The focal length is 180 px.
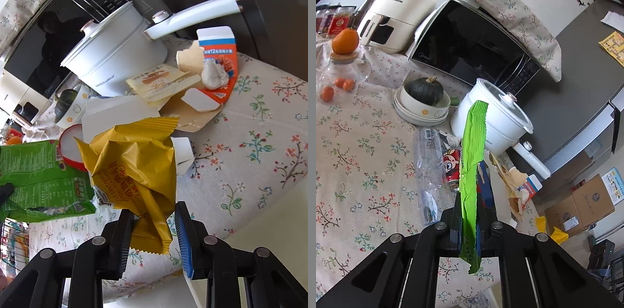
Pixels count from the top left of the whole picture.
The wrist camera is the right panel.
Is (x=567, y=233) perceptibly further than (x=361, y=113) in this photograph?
Yes

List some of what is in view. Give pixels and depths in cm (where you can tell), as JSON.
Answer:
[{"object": "blue box", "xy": [485, 187]}, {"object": "dark squash", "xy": [424, 95], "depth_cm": 34.7}, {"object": "red can", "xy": [451, 168]}, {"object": "green snack bag", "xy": [472, 165], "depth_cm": 8.8}, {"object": "microwave", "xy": [473, 47], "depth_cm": 39.9}, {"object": "flattened clear plastic bottle", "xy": [428, 173]}]

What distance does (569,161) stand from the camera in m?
0.515

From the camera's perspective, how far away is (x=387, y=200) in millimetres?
223

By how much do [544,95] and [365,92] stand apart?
78.5cm

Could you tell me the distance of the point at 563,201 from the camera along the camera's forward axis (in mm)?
1038

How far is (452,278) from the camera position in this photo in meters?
0.190

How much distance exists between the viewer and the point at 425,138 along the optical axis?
13.74 inches

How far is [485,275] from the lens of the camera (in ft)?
0.729

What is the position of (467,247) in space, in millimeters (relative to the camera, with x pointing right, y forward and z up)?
(-1, 74, -55)

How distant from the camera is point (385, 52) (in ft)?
1.189

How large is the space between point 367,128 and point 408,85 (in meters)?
0.159

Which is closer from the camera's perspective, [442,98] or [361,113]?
[361,113]

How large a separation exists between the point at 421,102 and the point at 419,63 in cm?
23.1

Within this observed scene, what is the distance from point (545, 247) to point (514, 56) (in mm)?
580

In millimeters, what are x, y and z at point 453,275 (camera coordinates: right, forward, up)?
(-30, 194, -215)

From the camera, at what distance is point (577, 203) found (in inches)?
36.23

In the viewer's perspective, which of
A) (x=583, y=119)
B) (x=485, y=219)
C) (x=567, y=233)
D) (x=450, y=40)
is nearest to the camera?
(x=485, y=219)
